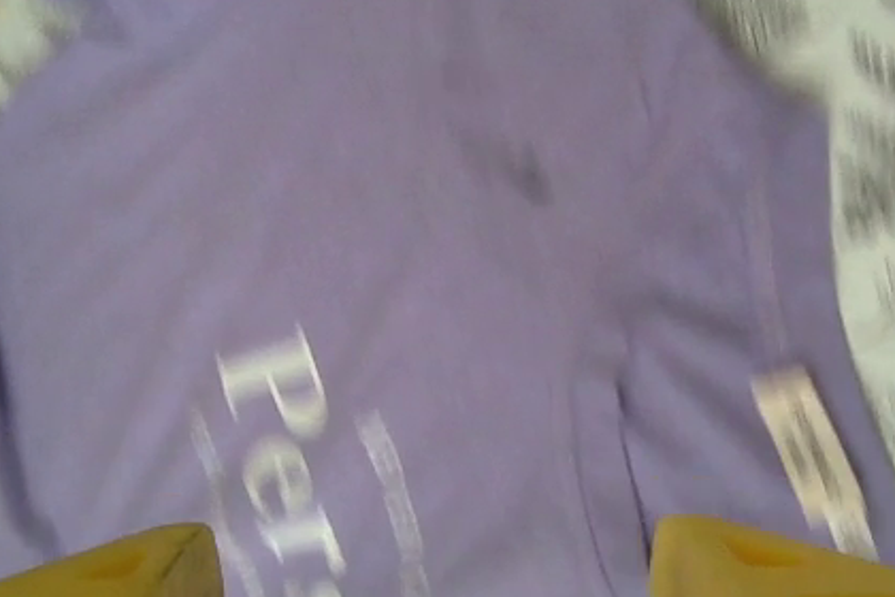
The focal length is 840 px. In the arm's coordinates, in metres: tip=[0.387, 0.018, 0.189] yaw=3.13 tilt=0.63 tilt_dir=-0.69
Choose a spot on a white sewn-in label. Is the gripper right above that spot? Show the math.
White sewn-in label: at (810, 448)
Spot straight below the gripper: (724, 322)
Error right in the image ≈ 0.024 m
Error up in the image ≈ -0.036 m
Image right, in the arm's axes = (cos(yaw), sin(yaw)) = (cos(3.13), sin(3.13)) = (-1.000, 0.012)
Image up, in the arm's axes = (-sin(yaw), cos(yaw)) = (-0.012, -1.000)
Move = error right × image right + error up × image up = 0.024 × (-1.000, 0.012) + (-0.036) × (-0.012, -1.000) = (-0.024, 0.036) m
New position = tip + move = (0.387, 0.018) + (-0.024, 0.036) = (0.363, 0.054) m
Distance to move = √((-0.024)² + 0.036²) = 0.043 m
Lined up (within 0.02 m)? 0.043 ≥ 0.02, so no
